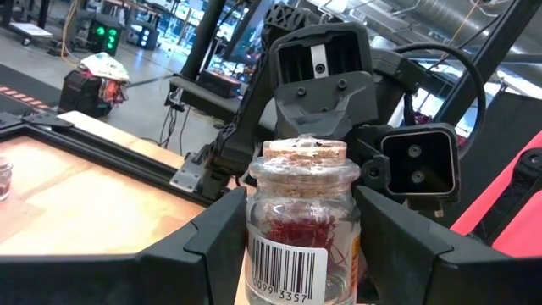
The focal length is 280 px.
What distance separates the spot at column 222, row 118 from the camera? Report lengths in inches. Maybe 33.4 in.
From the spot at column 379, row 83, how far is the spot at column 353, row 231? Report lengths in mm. Straight line: 187 mm.
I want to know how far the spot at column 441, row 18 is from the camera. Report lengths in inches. I'd say 134.1 in.
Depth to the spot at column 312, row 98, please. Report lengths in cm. It's about 16.4 cm away.
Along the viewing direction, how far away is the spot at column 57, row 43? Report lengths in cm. Its depth is about 353.4 cm.
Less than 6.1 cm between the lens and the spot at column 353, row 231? no
